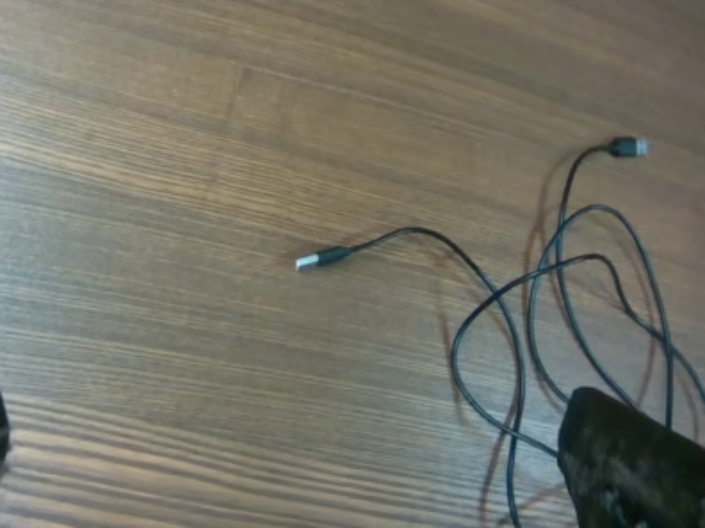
<question>How far off is the small plug @ 332,255 from the hand's fingertips?
(A) 47 cm (B) 15 cm (C) 26 cm (D) 83 cm</question>
<answer>C</answer>
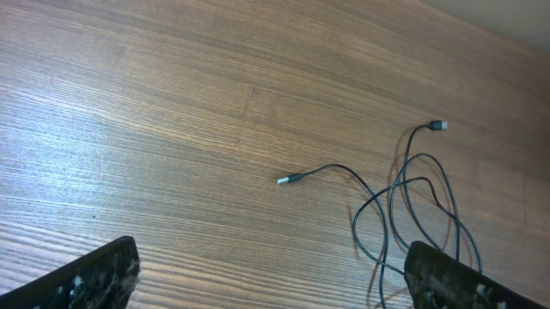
<question>How far off is the small plug @ 438,124 from the hand's fingertips?
(A) 100 cm (B) 44 cm (C) 66 cm</question>
<answer>B</answer>
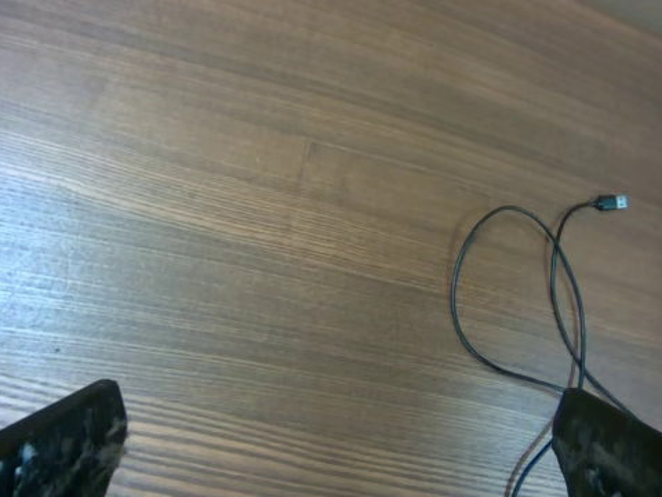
<question>How far off is the small plug from the hand's fingertips?
(A) 27 cm (B) 44 cm</question>
<answer>B</answer>
